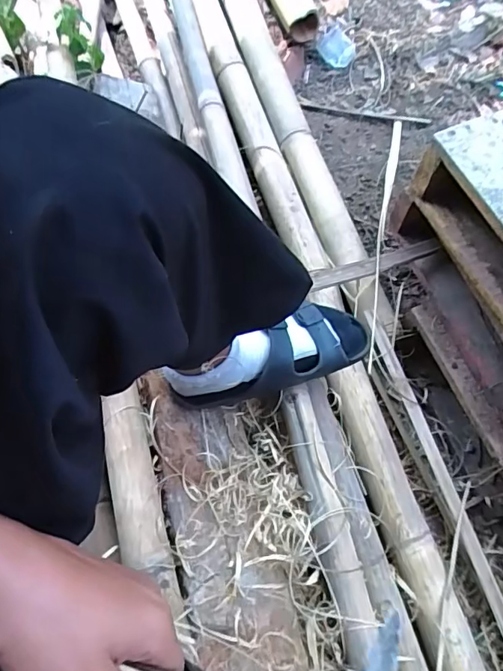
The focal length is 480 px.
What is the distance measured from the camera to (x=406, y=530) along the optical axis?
0.706 meters

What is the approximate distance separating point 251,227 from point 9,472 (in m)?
0.198

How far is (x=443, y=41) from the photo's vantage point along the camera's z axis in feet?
3.660

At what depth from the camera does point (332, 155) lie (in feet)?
3.496

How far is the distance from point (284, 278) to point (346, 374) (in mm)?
452

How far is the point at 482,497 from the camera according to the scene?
777 millimetres

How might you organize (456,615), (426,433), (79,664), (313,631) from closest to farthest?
(79,664)
(313,631)
(456,615)
(426,433)

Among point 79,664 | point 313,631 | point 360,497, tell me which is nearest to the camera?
point 79,664

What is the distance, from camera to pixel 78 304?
19.4 centimetres

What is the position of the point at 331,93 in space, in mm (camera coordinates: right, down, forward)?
(181, -543, 1089)

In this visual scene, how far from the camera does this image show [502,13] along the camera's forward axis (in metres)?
1.112

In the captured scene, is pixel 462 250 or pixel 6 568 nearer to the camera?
pixel 6 568

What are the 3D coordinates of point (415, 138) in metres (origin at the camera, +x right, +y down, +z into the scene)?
(0.357, -0.429, 1.057)

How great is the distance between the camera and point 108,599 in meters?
0.242

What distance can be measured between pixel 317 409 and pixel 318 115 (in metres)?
0.708

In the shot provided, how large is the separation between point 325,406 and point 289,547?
20.1 cm

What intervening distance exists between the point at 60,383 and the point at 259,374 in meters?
0.392

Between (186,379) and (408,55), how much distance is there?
3.311 feet

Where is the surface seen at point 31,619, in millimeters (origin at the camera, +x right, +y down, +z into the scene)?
(-100, 129, 220)

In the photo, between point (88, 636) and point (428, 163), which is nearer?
point (88, 636)

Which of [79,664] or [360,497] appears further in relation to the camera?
[360,497]

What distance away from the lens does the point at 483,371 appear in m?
0.748

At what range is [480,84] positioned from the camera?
108.1 cm
